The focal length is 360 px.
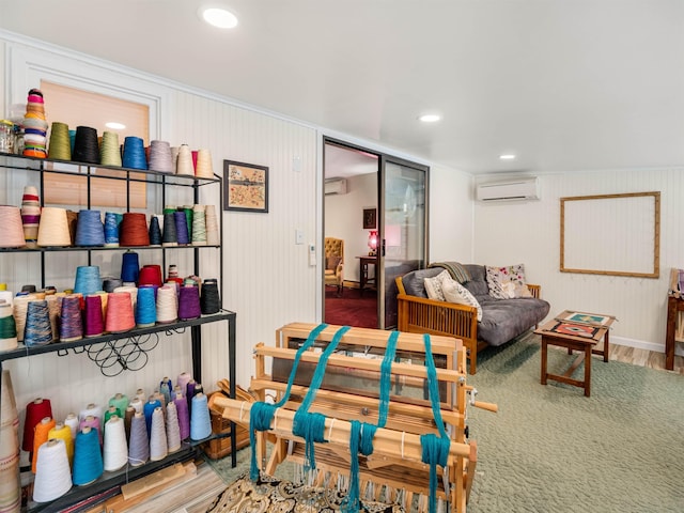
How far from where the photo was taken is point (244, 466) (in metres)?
2.02

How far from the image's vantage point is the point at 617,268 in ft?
14.5

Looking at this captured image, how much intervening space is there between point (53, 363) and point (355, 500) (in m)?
1.66

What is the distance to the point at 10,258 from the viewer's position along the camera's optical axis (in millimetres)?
1674

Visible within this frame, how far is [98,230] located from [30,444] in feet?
3.34

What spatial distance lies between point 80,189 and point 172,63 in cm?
82

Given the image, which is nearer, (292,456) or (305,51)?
(292,456)

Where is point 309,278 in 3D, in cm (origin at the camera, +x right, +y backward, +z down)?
(-27, -302, 18)

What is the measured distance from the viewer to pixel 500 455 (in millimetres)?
2133

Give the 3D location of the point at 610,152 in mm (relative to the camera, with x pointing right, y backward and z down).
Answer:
(2710, -3627, -1051)

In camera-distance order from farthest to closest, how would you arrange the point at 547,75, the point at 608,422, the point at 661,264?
the point at 661,264 > the point at 608,422 > the point at 547,75

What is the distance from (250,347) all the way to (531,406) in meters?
2.16

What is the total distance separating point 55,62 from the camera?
5.82ft

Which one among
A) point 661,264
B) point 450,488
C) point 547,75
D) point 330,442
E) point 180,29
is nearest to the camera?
point 330,442

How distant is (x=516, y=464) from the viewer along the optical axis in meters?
2.05

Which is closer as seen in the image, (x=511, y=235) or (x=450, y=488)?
(x=450, y=488)

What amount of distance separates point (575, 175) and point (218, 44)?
4642 mm

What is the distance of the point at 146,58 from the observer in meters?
1.86

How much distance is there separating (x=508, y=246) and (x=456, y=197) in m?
1.05

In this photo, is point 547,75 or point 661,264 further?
point 661,264

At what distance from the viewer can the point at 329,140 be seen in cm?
318

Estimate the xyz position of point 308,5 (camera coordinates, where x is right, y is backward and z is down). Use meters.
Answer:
(-0.13, -1.42, -0.99)

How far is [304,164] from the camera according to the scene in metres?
2.93
